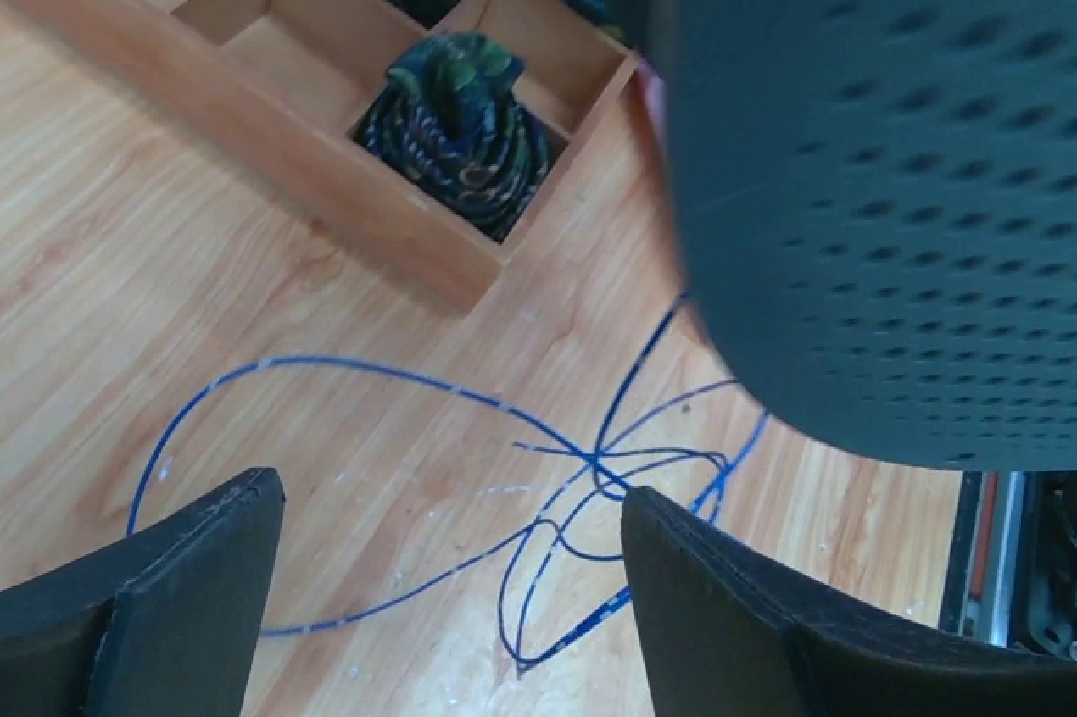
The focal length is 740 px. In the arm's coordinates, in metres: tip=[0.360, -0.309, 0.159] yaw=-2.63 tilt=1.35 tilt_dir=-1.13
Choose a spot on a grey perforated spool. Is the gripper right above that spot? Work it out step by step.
Grey perforated spool: pixel (872, 256)
Going straight down, the gripper lands at: (330, 617)
Error right in the image ≈ 0.009 m
Error up in the image ≈ -0.008 m, after correcting for the viewing angle (in raw pixels, the point is above the landing spot)
Image right, in the arm's axes = (cos(yaw), sin(yaw)) = (cos(-2.63), sin(-2.63)) = (-0.872, -0.490)
Image up, in the arm's axes = (-sin(yaw), cos(yaw)) = (0.490, -0.872)
Move = error right * image right + error up * image up = 0.009 * (-0.872, -0.490) + (-0.008) * (0.490, -0.872) = (-0.012, 0.003) m
Target = tip + move = (0.360, -0.309) + (-0.012, 0.003) = (0.348, -0.306) m
Distance to move = sqrt((-0.012)^2 + 0.003^2) = 0.012 m
Lined up (within 0.02 m)? 0.012 < 0.02, so yes
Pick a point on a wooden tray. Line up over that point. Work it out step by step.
Wooden tray: pixel (279, 44)
Going straight down, the gripper lands at: (330, 617)
Error right in the image ≈ -0.055 m
Error up in the image ≈ 0.276 m
Image right, in the arm's axes = (cos(yaw), sin(yaw)) = (cos(-2.63), sin(-2.63)) = (-0.872, -0.490)
Image up, in the arm's axes = (-sin(yaw), cos(yaw)) = (0.490, -0.872)
Move = error right * image right + error up * image up = -0.055 * (-0.872, -0.490) + 0.276 * (0.490, -0.872) = (0.183, -0.214) m
Target = tip + move = (0.360, -0.309) + (0.183, -0.214) = (0.543, -0.523) m
Distance to move = sqrt(0.183^2 + (-0.214)^2) = 0.282 m
Lined up before the move (within 0.02 m)? 0.282 >= 0.02, so no
